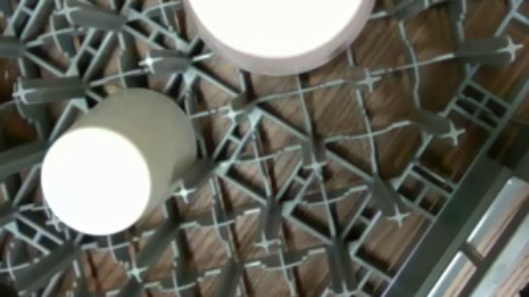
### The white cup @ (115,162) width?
6 centimeters

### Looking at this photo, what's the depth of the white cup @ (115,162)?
26 centimeters

